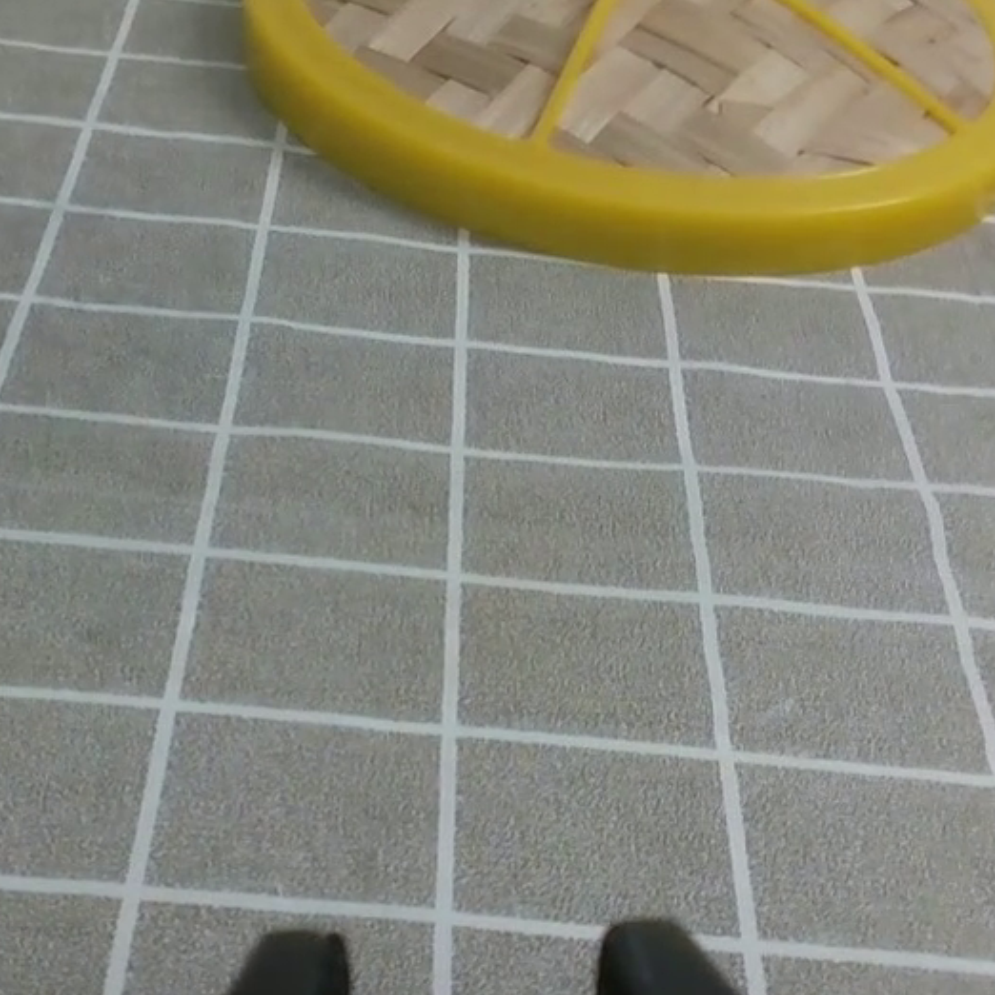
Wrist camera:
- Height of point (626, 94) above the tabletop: 0.025 m
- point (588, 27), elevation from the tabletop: 0.032 m
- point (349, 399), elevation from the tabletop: 0.000 m
